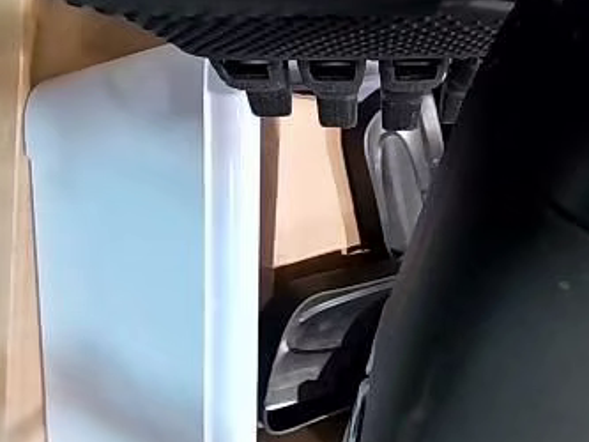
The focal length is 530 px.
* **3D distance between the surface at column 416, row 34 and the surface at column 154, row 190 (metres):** 0.307
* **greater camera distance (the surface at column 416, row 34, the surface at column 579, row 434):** surface at column 416, row 34
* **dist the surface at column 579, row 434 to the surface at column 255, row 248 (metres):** 0.267
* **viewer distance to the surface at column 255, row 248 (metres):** 0.320
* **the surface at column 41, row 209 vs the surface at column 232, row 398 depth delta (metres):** 0.178
